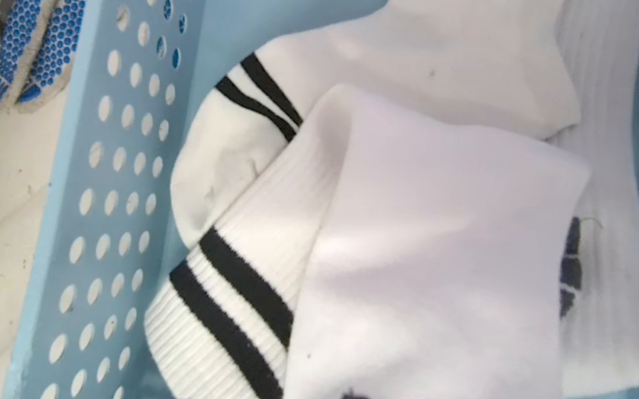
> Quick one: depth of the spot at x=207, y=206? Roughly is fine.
Roughly 7 in
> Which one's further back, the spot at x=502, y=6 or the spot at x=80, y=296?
The spot at x=502, y=6
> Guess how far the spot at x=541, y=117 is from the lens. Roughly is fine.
Roughly 8 in
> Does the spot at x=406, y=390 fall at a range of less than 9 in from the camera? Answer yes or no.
Yes
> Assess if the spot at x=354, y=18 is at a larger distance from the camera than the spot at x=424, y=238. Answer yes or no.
Yes
